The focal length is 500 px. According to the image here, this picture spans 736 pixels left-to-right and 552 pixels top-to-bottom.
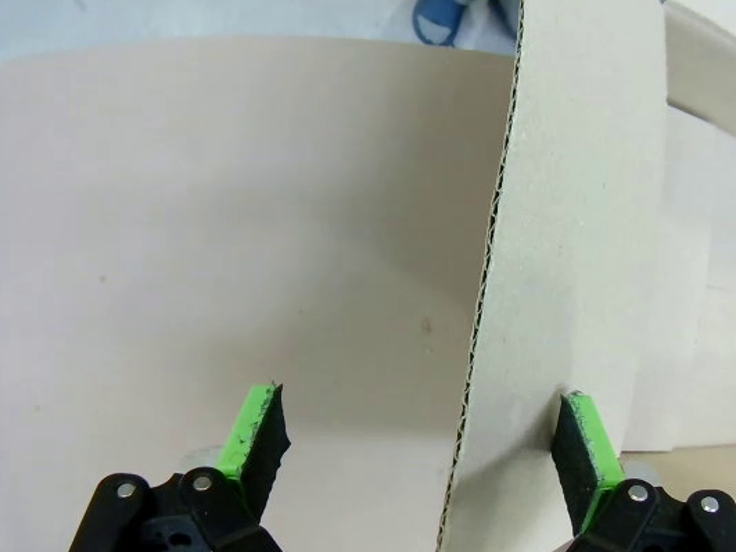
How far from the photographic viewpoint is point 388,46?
288 millimetres

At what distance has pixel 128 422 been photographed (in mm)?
273

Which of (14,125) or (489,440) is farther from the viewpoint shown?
(14,125)

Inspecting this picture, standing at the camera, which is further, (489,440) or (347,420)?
(347,420)

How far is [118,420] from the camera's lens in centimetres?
27.3

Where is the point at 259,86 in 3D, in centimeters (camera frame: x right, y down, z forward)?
(-6.5, -11.2, 28.0)

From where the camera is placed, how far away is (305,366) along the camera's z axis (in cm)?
28.5

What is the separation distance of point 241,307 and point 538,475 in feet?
0.63

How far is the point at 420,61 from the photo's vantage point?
0.29 meters

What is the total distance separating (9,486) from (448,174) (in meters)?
0.36

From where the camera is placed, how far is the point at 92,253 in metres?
0.27

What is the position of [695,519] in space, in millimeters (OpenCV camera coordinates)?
(66, 50, 79)

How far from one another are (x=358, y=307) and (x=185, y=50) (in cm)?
19.0

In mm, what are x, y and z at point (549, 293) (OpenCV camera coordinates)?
(52, 5, 137)

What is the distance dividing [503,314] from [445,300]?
16.5 centimetres

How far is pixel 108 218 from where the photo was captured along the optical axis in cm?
27.1

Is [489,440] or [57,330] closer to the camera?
[489,440]

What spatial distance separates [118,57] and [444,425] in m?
0.31

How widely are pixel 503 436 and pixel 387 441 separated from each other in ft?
0.56

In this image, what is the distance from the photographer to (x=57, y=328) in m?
0.27

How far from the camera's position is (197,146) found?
0.907 ft
